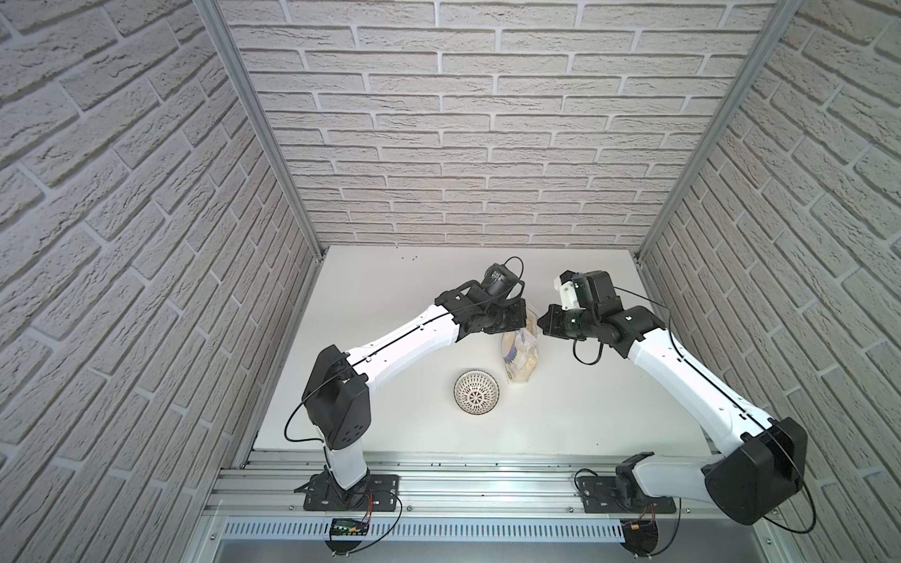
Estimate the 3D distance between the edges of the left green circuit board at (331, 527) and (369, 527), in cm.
8.6
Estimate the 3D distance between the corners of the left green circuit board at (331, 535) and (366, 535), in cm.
7.2
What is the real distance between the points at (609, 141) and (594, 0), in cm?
33.1
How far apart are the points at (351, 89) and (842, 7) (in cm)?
98.5
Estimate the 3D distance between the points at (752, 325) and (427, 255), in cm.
93.3
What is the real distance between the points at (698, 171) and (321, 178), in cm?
110.7
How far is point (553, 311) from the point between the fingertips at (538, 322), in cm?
11.1
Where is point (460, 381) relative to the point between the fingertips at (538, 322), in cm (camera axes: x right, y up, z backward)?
-18.7, -15.8, -6.0
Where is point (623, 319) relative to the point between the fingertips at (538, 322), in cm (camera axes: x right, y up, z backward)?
8.2, 3.2, 25.3
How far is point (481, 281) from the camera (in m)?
0.651
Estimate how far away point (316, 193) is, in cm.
108.2
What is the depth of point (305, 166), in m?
1.004
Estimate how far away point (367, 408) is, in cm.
46.9
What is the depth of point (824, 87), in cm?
63.2
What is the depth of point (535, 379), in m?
0.916
